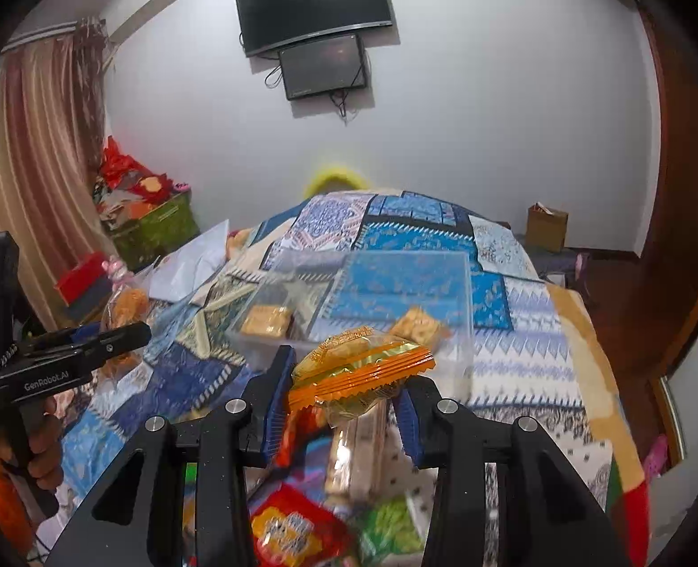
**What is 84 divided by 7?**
84 divided by 7 is 12.

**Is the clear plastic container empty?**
No, there are wrapped snacks in it.

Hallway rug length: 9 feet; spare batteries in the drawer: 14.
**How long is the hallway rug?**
The hallway rug is 9 feet long.

**Please estimate how far the green box near 155,228 lies from the orange-edged snack packet near 359,372.**
Approximately 163.4 cm.

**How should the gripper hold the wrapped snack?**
Squeeze it gently so that the food inside doesn't get crushed.

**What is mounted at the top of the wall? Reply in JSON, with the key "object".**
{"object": "flat black screen"}

